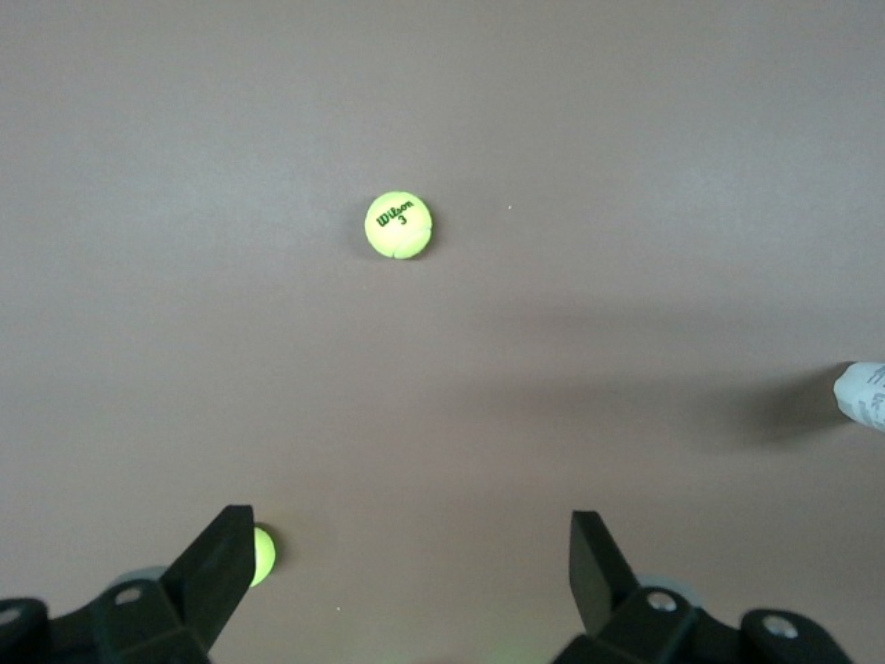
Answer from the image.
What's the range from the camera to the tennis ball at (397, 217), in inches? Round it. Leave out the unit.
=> 21
